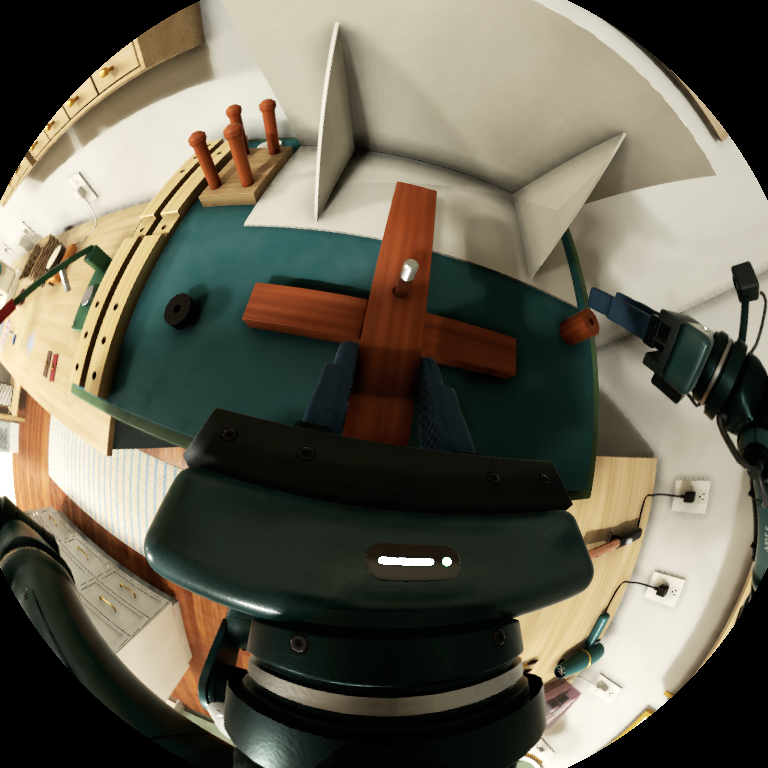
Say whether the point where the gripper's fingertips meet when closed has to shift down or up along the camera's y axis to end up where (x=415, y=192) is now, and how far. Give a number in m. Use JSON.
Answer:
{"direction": "up", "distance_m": 0.150}

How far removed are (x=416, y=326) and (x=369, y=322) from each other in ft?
0.092

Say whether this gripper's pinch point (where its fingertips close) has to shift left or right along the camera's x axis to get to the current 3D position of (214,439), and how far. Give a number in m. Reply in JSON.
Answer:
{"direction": "left", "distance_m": 0.044}

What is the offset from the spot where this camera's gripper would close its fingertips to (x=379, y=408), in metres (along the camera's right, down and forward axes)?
(-0.004, 0.025, -0.014)

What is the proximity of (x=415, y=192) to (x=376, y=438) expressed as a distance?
197 mm

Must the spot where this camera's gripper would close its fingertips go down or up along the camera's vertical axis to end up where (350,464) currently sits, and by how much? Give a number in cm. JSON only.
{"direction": "down", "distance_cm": 3.1}

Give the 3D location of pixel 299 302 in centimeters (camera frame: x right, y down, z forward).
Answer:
(-6.8, -6.6, 19.3)

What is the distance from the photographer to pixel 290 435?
0.202 ft

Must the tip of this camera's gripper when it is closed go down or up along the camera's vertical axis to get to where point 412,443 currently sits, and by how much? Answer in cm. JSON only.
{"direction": "down", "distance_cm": 6.0}

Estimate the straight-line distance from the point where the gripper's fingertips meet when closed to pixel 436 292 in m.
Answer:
0.120

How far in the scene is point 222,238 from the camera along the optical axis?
21.3 cm

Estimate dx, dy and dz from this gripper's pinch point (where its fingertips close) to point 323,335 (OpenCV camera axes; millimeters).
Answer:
(-50, -27, 46)

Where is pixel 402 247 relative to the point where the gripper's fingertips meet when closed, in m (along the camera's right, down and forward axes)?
(0.011, -0.082, 0.007)

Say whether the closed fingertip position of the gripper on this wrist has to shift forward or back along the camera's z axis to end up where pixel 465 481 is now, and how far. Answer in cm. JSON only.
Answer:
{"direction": "back", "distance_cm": 9.1}

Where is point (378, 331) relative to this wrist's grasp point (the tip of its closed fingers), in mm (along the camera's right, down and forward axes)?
(-5, -18, -7)

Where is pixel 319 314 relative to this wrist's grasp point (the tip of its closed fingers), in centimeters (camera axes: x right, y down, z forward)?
(-5.2, -4.3, 4.1)

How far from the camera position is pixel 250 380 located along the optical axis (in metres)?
0.193

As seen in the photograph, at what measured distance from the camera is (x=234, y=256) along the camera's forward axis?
0.211 meters

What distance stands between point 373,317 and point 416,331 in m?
0.027

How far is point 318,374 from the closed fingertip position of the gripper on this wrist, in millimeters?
74
